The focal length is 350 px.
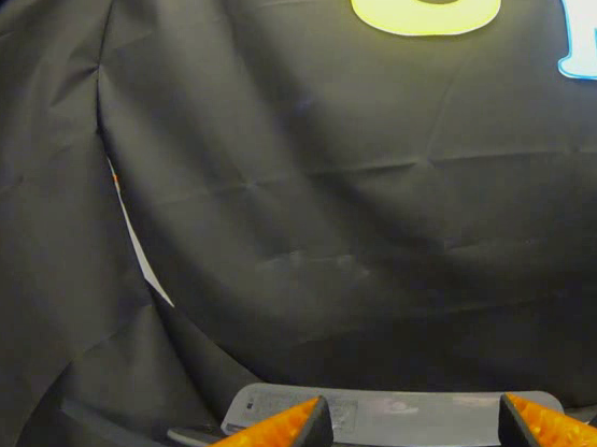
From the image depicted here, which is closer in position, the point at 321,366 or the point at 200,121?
the point at 200,121

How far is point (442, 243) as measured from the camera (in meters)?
0.657

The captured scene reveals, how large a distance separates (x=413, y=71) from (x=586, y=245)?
56.0 cm

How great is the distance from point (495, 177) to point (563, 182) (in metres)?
0.149

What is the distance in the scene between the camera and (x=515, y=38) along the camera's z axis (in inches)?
19.14

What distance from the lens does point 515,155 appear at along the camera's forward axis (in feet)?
1.850

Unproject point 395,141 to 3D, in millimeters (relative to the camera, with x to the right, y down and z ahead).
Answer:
(166, -174, 608)

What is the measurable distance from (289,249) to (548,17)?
2.452 feet

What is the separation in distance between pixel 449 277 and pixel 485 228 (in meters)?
0.146

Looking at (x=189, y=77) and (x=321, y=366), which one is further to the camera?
(x=321, y=366)

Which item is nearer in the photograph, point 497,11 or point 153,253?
point 497,11

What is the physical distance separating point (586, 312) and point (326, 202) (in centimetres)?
69.8

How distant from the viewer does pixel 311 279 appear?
72.1cm

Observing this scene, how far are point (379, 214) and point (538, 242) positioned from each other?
34.6cm

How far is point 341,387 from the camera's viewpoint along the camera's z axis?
2.734 ft

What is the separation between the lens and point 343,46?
0.560 metres

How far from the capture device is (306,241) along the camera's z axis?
0.693m

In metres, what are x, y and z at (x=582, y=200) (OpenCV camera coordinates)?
(0.563, -0.073, 0.545)

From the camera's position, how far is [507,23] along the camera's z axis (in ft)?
1.575

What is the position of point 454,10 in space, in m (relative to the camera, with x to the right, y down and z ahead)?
(0.236, -0.472, 0.499)

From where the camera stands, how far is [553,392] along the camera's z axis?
0.725 m
